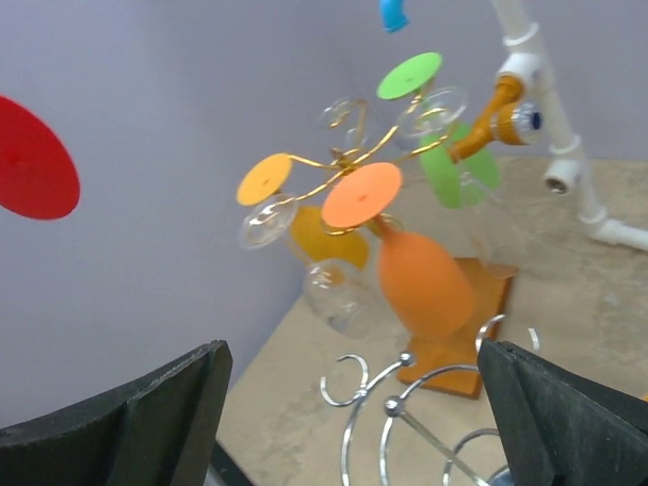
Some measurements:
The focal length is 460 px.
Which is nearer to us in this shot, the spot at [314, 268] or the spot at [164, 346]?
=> The spot at [314, 268] is the nearer one.
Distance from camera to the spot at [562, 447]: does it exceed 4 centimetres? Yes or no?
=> yes
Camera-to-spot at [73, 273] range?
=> I'd estimate 71.5 centimetres.
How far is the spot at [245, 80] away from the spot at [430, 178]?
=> 42.9 centimetres or so.
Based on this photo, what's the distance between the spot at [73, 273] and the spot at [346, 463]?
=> Estimated: 48.5 centimetres.
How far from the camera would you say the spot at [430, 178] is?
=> The spot at [430, 178] sits about 54.1 centimetres away.
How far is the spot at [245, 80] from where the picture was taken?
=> Estimated at 81.5 centimetres.
